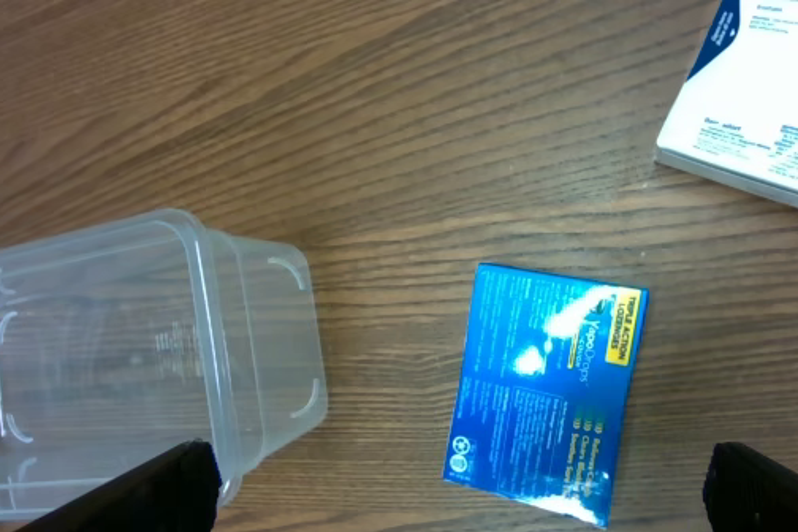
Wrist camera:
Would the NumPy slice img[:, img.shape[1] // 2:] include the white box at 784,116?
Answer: yes
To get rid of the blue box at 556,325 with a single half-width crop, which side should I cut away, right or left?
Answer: right
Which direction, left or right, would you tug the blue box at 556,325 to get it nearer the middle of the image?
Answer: left
